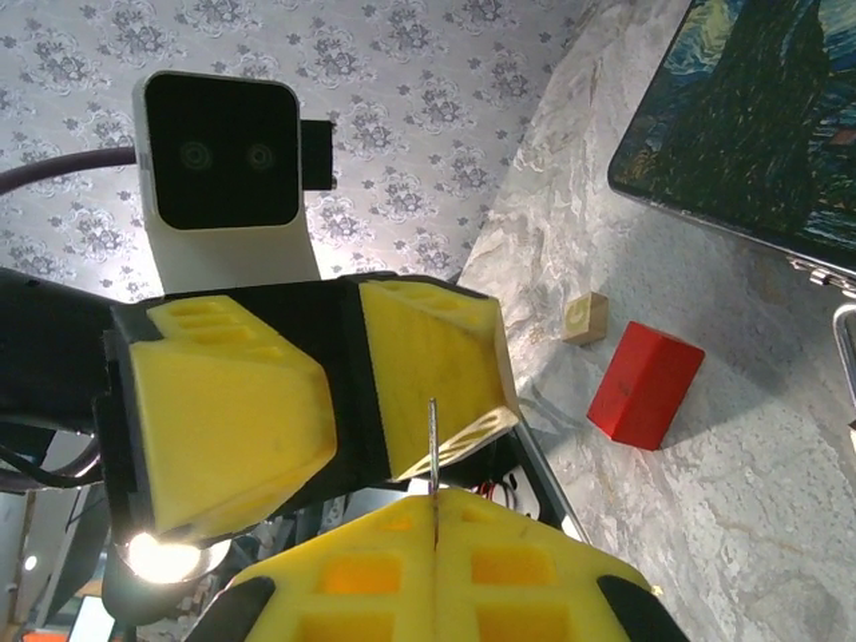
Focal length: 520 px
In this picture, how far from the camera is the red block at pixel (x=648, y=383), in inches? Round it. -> I'd estimate 10 in.
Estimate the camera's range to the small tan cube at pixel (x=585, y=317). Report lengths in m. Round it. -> 0.35 m from the camera.
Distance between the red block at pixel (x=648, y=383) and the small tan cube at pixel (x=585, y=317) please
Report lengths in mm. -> Just about 93 mm.
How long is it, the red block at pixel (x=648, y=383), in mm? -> It's about 60 mm long.
